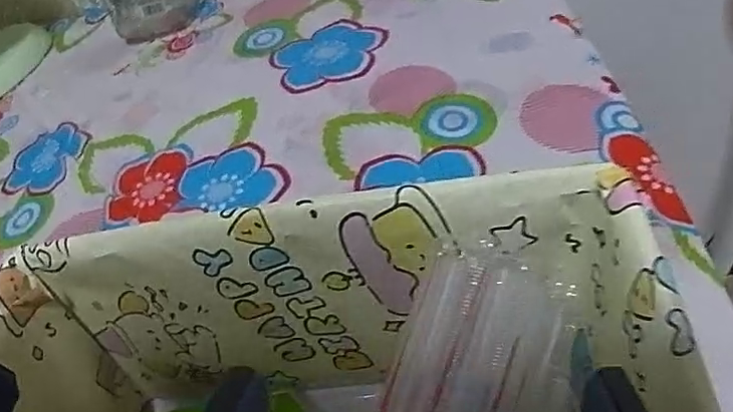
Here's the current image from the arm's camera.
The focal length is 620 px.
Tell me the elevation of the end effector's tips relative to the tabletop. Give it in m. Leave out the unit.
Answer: 0.093
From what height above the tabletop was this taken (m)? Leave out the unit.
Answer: 0.210
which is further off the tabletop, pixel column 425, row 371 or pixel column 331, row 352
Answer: pixel column 425, row 371
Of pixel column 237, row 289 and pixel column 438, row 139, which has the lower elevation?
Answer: pixel column 438, row 139
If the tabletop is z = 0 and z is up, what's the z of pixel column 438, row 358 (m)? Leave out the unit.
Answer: 0.080
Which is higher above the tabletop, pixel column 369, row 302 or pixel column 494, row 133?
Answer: pixel column 369, row 302
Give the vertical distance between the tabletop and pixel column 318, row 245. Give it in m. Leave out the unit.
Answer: 0.087
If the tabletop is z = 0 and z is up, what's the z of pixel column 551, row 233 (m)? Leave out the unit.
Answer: 0.081
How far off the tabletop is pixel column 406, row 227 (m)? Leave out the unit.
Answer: 0.090
